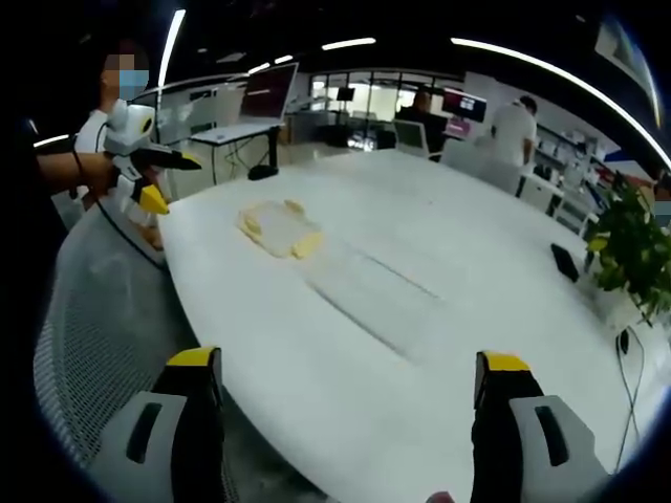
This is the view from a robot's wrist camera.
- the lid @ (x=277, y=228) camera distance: 15.4 in
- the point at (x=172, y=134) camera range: 129.8 in
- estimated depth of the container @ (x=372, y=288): 11.7 in
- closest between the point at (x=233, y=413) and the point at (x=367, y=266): The point at (x=233, y=413)
